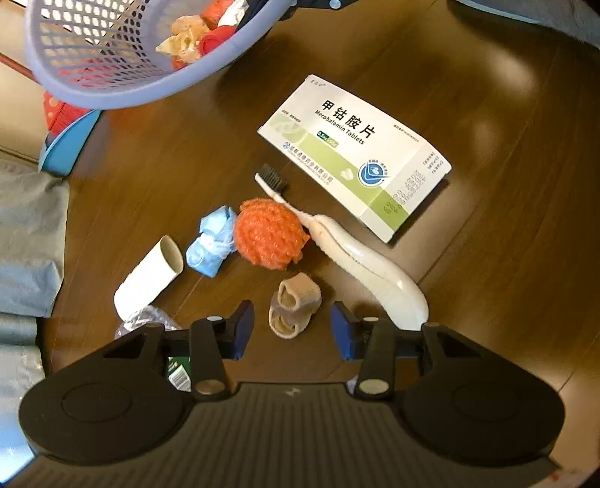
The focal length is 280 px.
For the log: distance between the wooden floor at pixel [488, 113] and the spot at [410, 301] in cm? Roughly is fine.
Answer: 17 cm.
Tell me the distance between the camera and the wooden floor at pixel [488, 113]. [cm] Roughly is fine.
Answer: 17 cm.
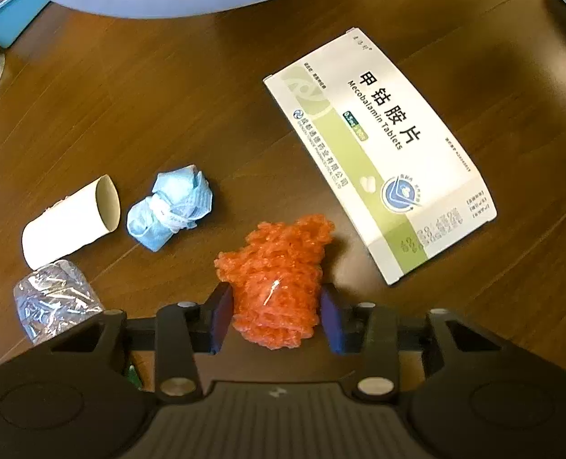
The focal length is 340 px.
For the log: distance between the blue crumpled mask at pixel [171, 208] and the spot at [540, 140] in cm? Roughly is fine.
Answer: 25 cm.
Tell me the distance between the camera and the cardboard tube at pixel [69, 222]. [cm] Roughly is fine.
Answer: 24 cm.
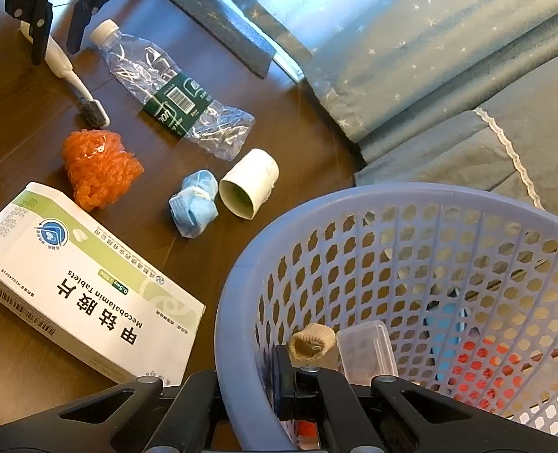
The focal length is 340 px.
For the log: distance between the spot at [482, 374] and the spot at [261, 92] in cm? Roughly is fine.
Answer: 67 cm.
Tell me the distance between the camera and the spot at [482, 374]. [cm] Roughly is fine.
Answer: 23 cm.
